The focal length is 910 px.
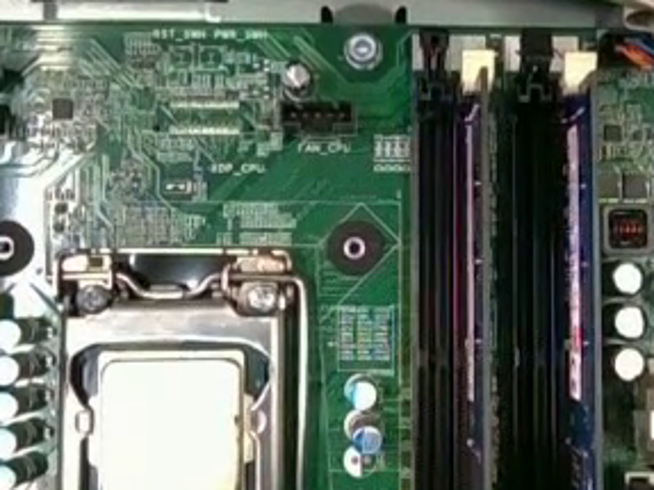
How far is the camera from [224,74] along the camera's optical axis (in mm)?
201

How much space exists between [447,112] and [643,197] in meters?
0.047

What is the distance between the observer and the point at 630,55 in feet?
0.602

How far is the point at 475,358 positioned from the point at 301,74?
0.229ft

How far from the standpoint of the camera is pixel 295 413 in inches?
7.67

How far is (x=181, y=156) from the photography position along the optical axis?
20.1cm

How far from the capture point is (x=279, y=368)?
0.191 meters

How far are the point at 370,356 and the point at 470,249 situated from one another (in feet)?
0.104

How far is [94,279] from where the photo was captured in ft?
0.648

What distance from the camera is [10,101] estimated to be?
8.04 inches

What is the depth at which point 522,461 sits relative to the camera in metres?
0.188

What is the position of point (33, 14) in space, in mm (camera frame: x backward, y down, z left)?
(-211, -52, 66)

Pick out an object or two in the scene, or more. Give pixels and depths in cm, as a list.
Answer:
- processor socket (169, 431): 19.2 cm
- motherboard (235, 160): 20.0 cm

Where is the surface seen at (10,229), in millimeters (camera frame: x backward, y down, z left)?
(-202, -3, 67)

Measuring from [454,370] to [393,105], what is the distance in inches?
2.31

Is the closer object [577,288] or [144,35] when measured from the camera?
[577,288]
